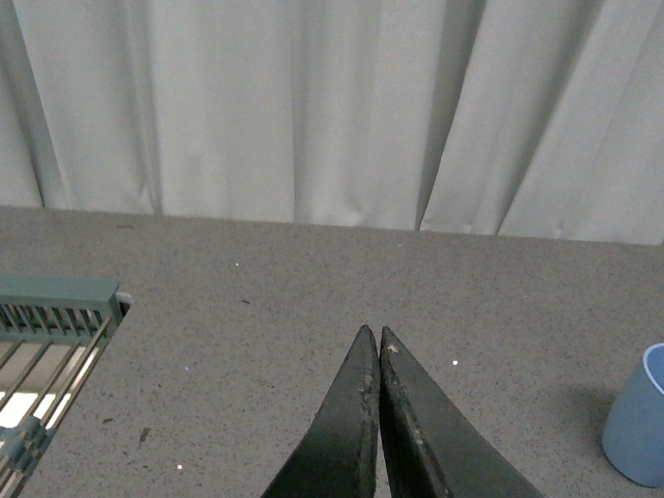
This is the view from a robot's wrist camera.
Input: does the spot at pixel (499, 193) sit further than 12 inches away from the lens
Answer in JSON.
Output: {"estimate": true}
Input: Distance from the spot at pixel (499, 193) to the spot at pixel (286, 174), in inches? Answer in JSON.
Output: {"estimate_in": 12.7}
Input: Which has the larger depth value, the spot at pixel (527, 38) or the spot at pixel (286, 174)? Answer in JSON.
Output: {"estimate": "spot at pixel (286, 174)"}
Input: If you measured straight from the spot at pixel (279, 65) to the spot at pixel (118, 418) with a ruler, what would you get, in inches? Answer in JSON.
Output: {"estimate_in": 16.7}
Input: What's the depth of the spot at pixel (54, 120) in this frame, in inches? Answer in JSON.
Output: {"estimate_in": 21.6}
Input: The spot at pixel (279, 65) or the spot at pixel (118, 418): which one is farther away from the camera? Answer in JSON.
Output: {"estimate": "spot at pixel (279, 65)"}
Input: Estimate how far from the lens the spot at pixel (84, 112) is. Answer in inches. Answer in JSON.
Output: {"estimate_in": 21.7}
